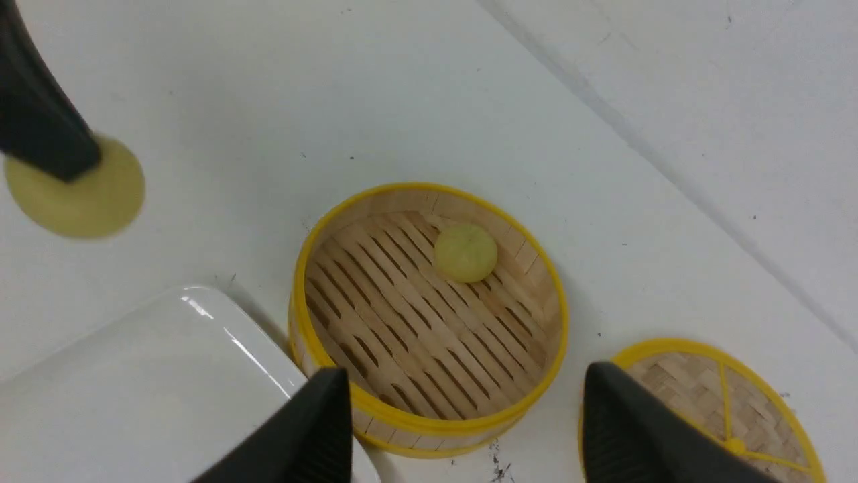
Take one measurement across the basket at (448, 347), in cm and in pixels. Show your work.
Physical size ≈ 22.5 cm
Opposite edges: (337, 207), (515, 421)
Size in the image = √((515 − 337)² + (421 − 207)²) = 278 px
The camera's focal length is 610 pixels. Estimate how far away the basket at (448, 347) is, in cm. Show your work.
Distance = focal length × physical size / size in the image = 610 × 22.5 / 278 = 49.4 cm
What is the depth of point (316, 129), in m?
0.64
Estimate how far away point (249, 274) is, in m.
0.52
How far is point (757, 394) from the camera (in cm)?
54.9
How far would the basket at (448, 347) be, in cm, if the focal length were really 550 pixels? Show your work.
Distance = focal length × physical size / size in the image = 550 × 22.5 / 278 = 44.5 cm
